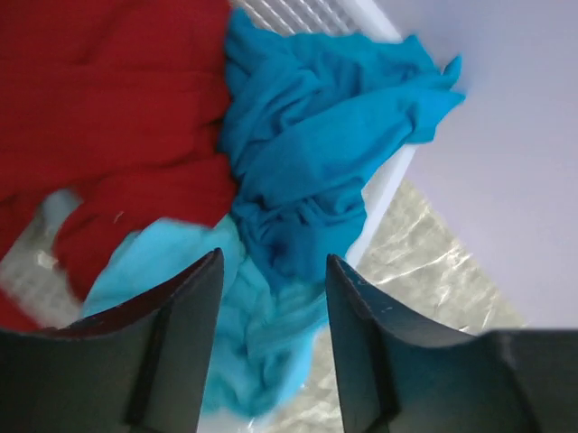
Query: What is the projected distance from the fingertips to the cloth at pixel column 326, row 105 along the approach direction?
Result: Along the tool axis, the cloth at pixel column 326, row 105 sits beyond the tool tip by 144 mm.
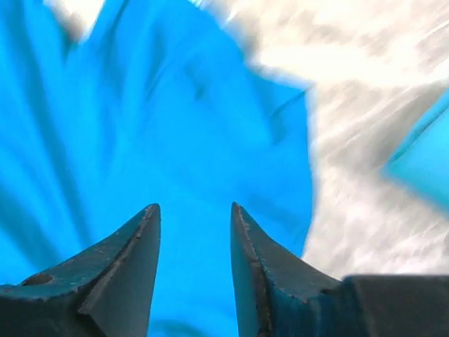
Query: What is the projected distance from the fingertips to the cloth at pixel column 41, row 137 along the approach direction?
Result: Along the tool axis, the cloth at pixel column 41, row 137 sits beyond the tool tip by 118 mm.
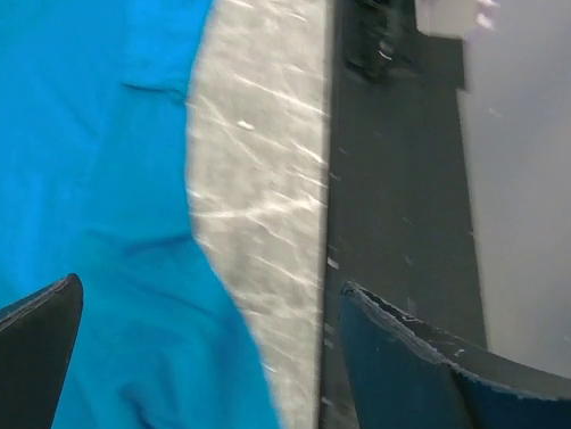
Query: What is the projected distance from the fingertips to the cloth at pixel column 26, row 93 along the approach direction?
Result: Along the tool axis, the cloth at pixel column 26, row 93 sits beyond the tool tip by 289 mm.
